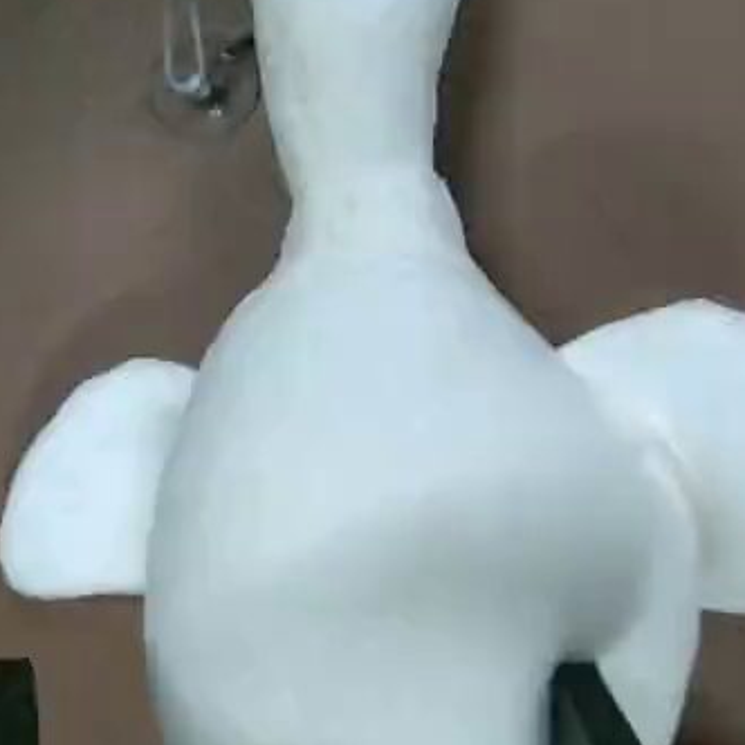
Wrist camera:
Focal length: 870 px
Q: Which way is the plush white goose doll at pixel (389, 497), left or right of the gripper jaws?
A: Right
Q: Please tell me how far I should go up or down in the gripper's frame to center on the plush white goose doll at pixel (389, 497). Answer in centimetres.
A: 3.6 cm up
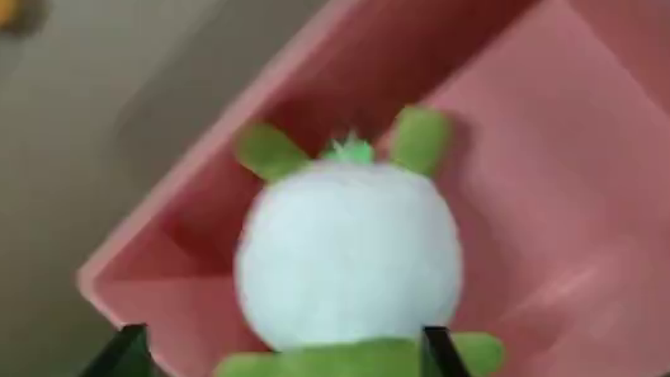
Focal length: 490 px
Q: Which way is the doll at pixel (347, 260), left or right of the gripper jaws?
A: Right
